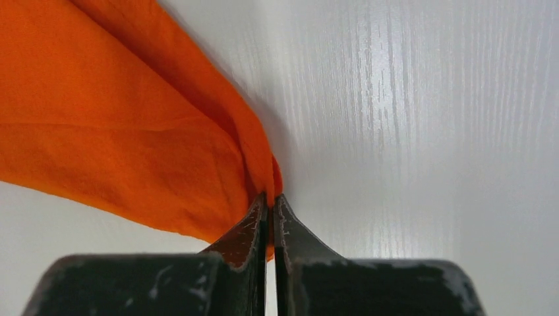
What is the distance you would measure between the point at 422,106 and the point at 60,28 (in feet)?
0.529

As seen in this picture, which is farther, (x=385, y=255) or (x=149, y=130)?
(x=385, y=255)

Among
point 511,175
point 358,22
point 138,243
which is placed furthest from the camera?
point 138,243

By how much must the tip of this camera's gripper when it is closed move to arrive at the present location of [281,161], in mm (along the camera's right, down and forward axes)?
(5, -20, -7)

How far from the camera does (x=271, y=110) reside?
0.437ft

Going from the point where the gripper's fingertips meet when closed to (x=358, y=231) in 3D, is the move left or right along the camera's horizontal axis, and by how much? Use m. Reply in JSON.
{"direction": "right", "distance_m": 0.047}

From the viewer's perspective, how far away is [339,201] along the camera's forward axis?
5.87 inches

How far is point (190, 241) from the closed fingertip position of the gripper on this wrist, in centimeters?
5.6

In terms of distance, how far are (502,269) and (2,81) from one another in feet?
0.893

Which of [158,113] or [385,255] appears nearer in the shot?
[158,113]

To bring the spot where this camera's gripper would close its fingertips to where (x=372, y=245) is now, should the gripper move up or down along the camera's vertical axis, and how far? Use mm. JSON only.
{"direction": "down", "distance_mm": 27}

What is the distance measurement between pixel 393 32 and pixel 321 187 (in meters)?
0.078

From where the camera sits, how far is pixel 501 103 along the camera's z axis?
12.8 cm

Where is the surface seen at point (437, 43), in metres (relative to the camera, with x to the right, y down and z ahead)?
(0.067, -0.049, 0.120)

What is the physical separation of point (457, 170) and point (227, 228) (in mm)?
120

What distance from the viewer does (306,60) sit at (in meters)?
0.125

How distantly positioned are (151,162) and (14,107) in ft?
0.218

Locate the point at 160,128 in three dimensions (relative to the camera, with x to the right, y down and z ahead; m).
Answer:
(-0.056, -0.015, 0.134)

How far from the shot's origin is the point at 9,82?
127 mm

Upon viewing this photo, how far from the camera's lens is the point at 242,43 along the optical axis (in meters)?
0.123

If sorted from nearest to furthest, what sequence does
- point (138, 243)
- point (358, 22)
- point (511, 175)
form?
point (358, 22) < point (511, 175) < point (138, 243)

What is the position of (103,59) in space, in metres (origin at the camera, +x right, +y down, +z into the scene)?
(-0.076, -0.043, 0.122)

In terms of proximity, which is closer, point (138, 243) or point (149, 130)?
point (149, 130)

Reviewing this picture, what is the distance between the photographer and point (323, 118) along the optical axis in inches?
5.26

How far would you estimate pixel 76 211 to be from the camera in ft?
0.519

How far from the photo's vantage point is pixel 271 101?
13.2cm

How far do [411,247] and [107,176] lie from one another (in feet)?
0.547
